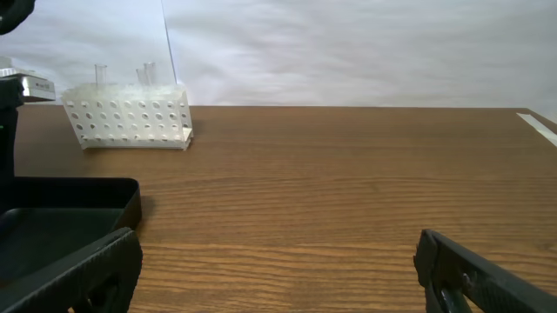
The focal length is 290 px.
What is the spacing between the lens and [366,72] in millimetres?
589

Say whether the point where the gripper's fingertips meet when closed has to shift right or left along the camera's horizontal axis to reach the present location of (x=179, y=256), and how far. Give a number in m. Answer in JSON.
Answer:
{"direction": "left", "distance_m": 0.102}

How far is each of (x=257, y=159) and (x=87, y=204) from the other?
0.233 meters

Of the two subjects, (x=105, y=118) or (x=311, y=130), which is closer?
(x=105, y=118)

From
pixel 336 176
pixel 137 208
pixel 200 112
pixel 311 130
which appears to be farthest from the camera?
pixel 200 112

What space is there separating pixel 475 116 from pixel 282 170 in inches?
17.93

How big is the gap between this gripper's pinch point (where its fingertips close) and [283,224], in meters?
0.240

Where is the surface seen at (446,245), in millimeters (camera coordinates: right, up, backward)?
(50, -25, -83)

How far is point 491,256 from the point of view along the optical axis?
0.981ft

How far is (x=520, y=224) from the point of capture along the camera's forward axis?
0.338 m

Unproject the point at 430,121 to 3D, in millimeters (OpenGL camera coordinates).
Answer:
(310, 77, -573)

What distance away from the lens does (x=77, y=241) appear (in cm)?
30.8

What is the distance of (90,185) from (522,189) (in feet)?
1.855

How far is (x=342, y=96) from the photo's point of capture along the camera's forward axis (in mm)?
618

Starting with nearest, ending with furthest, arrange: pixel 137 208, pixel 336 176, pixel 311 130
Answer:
pixel 137 208 → pixel 336 176 → pixel 311 130

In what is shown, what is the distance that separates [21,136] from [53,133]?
0.174ft

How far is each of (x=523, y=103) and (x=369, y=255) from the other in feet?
1.922

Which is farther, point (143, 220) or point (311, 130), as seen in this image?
point (311, 130)

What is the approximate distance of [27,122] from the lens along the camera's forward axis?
555 mm

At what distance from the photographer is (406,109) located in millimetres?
623

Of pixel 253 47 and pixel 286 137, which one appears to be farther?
pixel 253 47

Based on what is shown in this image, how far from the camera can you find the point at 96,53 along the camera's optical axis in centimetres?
57.0

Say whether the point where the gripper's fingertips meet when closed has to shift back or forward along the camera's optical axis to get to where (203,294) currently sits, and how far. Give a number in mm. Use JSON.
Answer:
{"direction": "forward", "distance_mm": 161}

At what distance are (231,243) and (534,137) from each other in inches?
22.58

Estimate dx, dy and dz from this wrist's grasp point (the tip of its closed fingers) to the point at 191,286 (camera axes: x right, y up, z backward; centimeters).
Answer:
(-8.0, -8.9, -16.8)

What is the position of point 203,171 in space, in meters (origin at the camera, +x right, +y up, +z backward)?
(-0.109, -0.018, -0.423)

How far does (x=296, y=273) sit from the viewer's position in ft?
0.920
